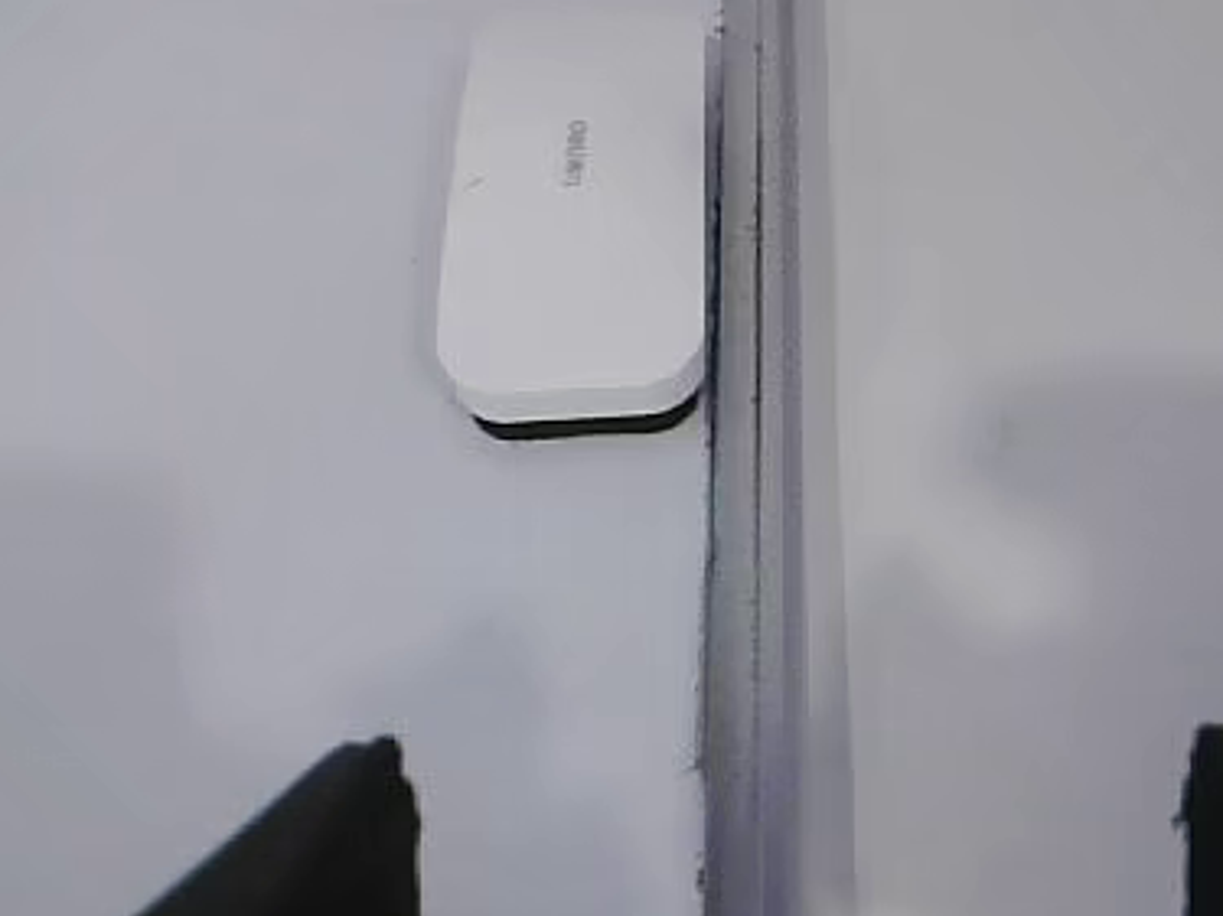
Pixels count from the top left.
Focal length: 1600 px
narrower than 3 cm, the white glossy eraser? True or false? false
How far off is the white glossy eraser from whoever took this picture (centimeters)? 38.6 cm
